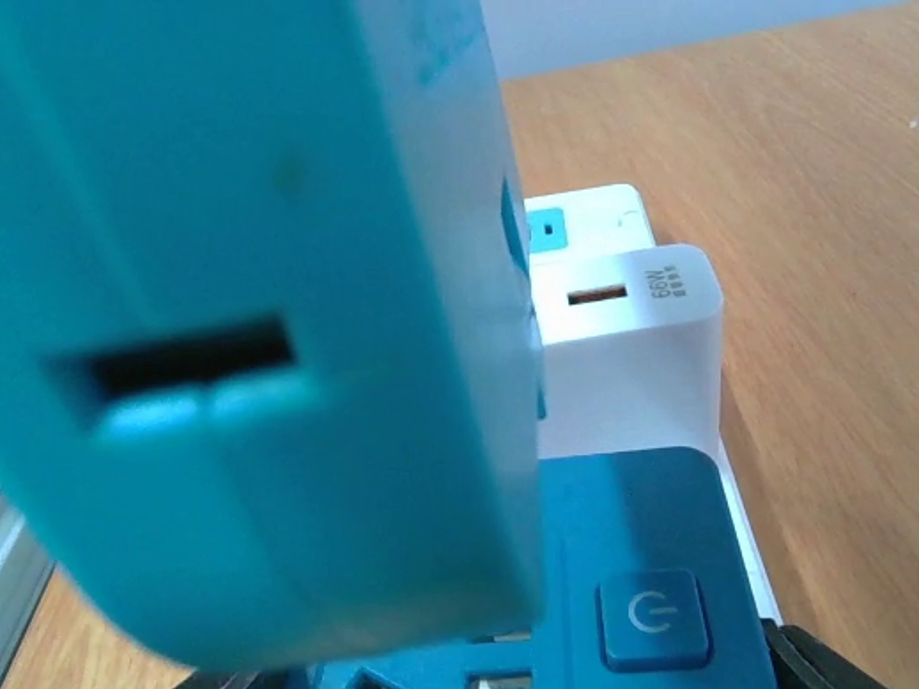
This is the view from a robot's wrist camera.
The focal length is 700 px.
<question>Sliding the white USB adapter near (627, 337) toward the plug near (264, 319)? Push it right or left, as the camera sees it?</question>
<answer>left</answer>
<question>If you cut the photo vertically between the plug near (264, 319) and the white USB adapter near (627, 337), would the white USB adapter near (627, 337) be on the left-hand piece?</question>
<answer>no</answer>
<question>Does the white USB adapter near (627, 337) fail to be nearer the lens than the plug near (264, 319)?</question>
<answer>yes</answer>
